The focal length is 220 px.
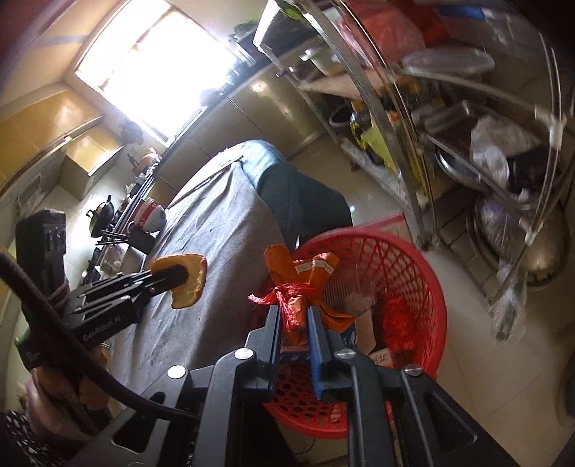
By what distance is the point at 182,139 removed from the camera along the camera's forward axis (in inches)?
54.96

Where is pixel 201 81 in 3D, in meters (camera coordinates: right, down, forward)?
(-0.865, -1.660, 1.518)

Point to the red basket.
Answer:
[413,273]

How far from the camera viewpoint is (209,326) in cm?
25.5

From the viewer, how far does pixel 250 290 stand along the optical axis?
285mm

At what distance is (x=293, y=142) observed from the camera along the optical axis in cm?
158.0

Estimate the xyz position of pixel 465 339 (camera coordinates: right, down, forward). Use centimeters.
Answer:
(50.9, 25.4, 45.7)

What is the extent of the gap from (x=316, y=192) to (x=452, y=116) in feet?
1.265

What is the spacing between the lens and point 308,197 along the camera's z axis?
1.396 ft

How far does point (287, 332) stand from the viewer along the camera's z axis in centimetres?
11.0

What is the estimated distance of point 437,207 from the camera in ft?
2.205

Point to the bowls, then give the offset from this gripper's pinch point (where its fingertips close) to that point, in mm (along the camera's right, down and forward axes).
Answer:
[149,216], offset (-511, -168, 540)

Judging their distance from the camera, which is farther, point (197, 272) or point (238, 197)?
point (238, 197)

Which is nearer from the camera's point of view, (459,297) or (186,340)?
(186,340)

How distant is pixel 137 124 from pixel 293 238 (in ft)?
7.816

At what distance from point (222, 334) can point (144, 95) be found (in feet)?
8.091

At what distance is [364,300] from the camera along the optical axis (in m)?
0.305

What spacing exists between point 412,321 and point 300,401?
175 millimetres

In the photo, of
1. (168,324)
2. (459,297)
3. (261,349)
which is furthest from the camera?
(459,297)
